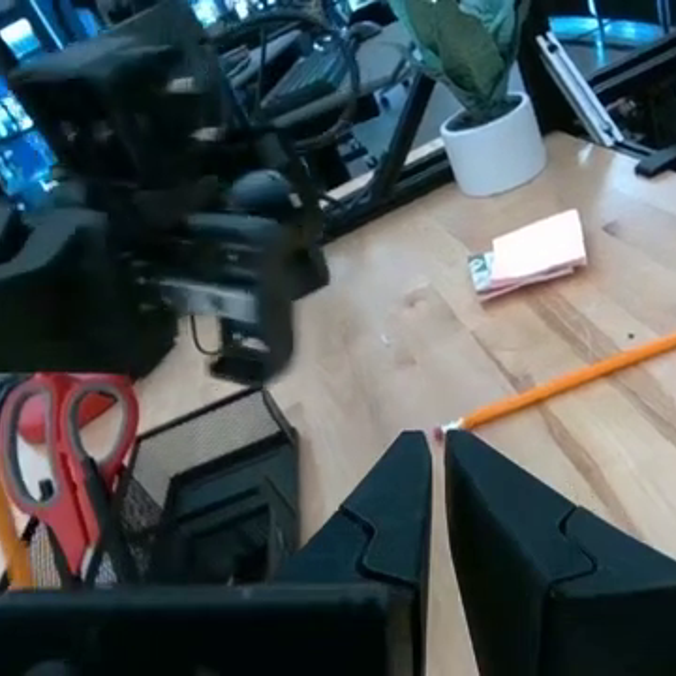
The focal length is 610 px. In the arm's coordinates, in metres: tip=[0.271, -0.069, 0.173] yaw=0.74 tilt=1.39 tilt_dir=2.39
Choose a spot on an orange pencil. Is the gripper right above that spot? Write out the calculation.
Orange pencil: at (628, 357)
Spot straight below the gripper: below the image
Error right in the image ≈ 0.086 m
Error up in the image ≈ 0.225 m
Image right, in the arm's axes = (cos(yaw), sin(yaw)) = (cos(0.74), sin(0.74)) = (0.738, 0.674)
Image up, in the arm's axes = (-sin(yaw), cos(yaw)) = (-0.674, 0.738)
Move = error right * image right + error up * image up = 0.086 * (0.738, 0.674) + 0.225 * (-0.674, 0.738) = (-0.088, 0.224) m
Target = tip + move = (0.271, -0.069) + (-0.088, 0.224) = (0.183, 0.155) m
Length of the move = sqrt((-0.088)^2 + 0.224^2) = 0.241 m
Lined up (within 0.02 m)? 0.241 >= 0.02, so no
